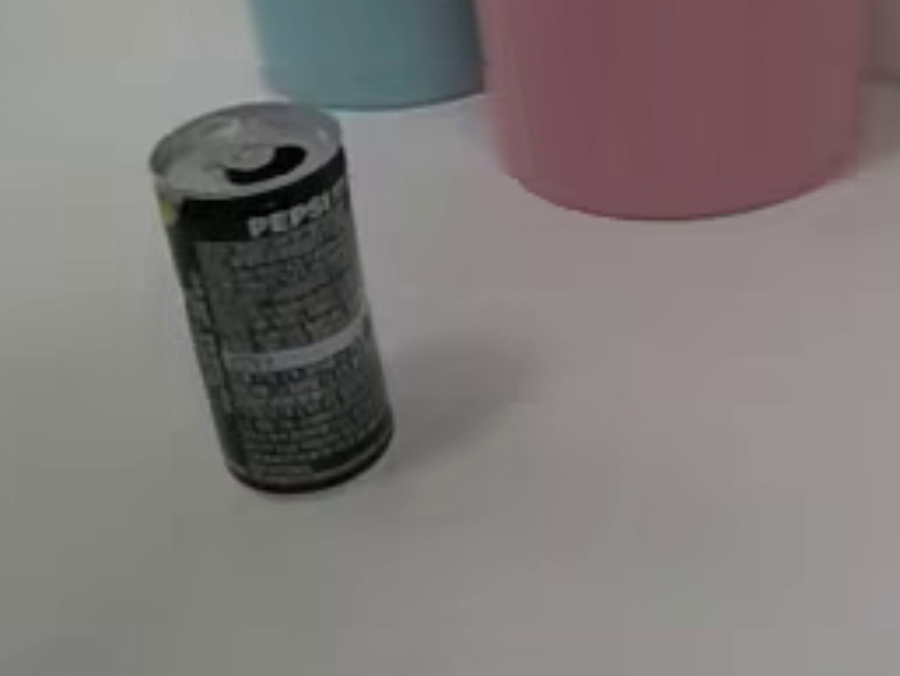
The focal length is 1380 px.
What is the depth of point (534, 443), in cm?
40.8
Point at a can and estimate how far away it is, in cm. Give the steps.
Location: (274, 302)
Opposite edges: (236, 105), (314, 493)
Size in the image = √((314 - 236)² + (493 - 105)²) = 396 px
Actual size ≈ 11.3 cm
Depth = focal length × actual size / size in the image = 1380 × 11.3 / 396 = 39.4 cm
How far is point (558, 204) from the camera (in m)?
0.530
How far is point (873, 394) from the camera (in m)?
0.406
